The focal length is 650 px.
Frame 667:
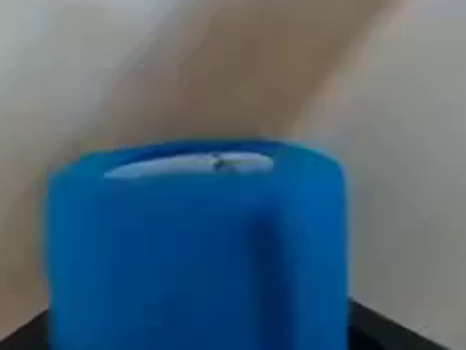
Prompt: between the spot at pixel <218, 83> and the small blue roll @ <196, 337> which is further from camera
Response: the spot at pixel <218, 83>

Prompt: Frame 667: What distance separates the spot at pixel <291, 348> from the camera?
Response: roughly 0.078m

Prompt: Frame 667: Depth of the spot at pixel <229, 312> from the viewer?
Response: roughly 0.075m

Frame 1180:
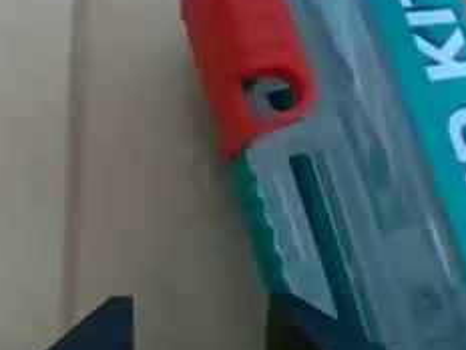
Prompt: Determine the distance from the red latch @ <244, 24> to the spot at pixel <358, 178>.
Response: roughly 0.034m

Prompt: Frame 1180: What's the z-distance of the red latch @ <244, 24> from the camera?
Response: roughly 0.119m

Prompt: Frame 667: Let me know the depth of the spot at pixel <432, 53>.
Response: roughly 0.113m

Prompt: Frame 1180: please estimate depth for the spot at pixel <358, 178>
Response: roughly 0.116m

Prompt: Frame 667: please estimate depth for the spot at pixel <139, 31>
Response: roughly 0.112m

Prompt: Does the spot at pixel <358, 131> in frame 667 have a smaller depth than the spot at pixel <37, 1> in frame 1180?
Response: yes

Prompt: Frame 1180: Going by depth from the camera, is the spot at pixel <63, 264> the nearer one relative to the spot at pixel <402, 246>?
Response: no

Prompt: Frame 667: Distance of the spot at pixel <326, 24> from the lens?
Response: roughly 0.112m

